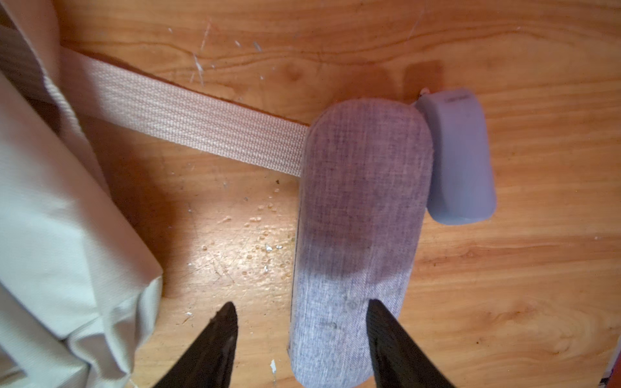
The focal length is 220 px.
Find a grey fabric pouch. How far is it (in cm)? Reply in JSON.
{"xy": [367, 162], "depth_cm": 9.0}
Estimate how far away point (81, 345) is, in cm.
10.3
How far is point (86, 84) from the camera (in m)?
0.107
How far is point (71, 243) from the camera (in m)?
0.092
